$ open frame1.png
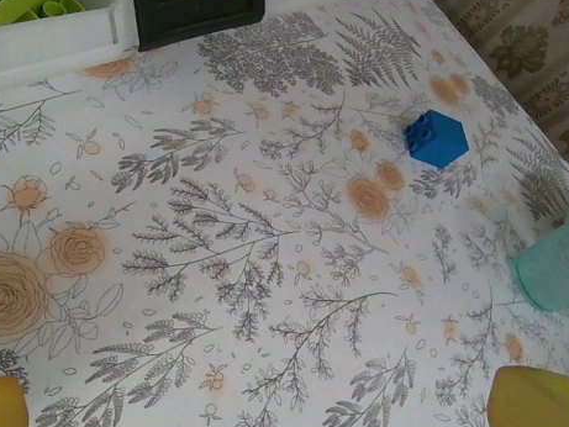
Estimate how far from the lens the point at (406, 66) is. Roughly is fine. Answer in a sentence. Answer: From the lens, the point at (406, 66) is about 51cm away.
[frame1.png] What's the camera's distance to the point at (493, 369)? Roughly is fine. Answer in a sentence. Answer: The photo places the point at (493, 369) at a depth of 36cm.
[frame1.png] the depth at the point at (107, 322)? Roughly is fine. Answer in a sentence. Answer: The distance from the camera to the point at (107, 322) is 23cm.
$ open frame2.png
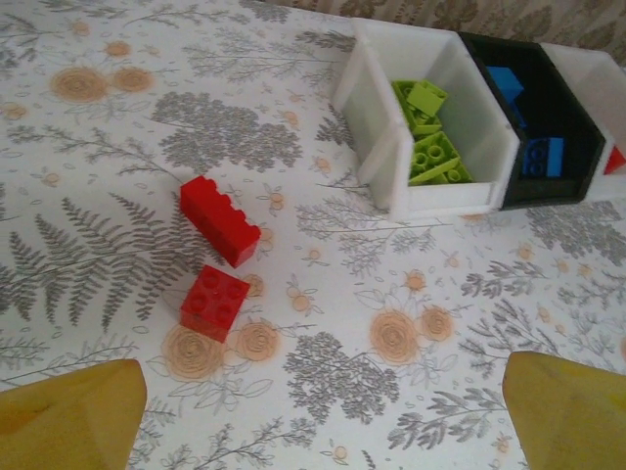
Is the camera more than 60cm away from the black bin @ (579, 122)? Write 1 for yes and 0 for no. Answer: 0
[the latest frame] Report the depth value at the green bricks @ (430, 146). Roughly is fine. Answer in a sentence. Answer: The distance from the camera to the green bricks @ (430, 146) is 35cm.
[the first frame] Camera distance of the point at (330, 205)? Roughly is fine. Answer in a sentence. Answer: From where the picture was taken, the point at (330, 205) is about 35cm away.
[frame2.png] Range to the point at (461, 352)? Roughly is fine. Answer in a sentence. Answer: Relative to the camera, the point at (461, 352) sits at a depth of 31cm.
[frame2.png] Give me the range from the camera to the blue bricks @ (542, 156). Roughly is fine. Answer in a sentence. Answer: The distance between the lens and the blue bricks @ (542, 156) is 40cm.
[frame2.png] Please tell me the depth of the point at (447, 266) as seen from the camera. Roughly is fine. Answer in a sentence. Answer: The photo places the point at (447, 266) at a depth of 34cm.
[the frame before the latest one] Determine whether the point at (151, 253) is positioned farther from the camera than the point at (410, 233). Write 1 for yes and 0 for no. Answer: 0
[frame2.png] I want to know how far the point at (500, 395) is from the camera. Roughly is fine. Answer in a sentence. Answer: The camera's distance to the point at (500, 395) comes out to 30cm.
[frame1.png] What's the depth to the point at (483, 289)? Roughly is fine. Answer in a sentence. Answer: The distance from the camera to the point at (483, 289) is 40cm.
